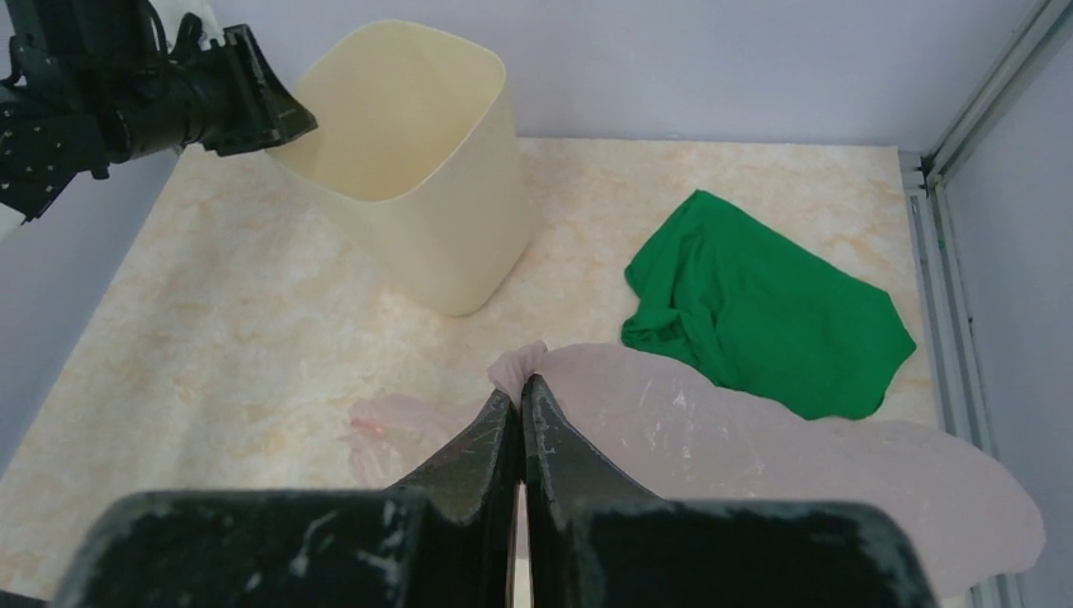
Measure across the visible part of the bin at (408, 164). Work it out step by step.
True size ≈ 30.2 cm
Opposite edges: (325, 55), (525, 246)
Apparent size = sqrt((525 - 325)^2 + (246 - 55)^2) = 277 px
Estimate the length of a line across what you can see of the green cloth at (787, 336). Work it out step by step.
True size ≈ 30.9 cm
Opposite edges: (639, 252), (883, 392)
Apparent size = sqrt((883 - 639)^2 + (392 - 252)^2) = 281 px
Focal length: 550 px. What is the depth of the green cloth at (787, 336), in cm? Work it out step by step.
Depth = focal length * true size / apparent size = 550 * 30.9 / 281 = 60.5 cm
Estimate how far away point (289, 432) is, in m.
0.67
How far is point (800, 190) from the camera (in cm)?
71.4
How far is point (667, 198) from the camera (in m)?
0.74
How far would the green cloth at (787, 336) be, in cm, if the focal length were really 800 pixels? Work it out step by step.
Depth = focal length * true size / apparent size = 800 * 30.9 / 281 = 88.0 cm
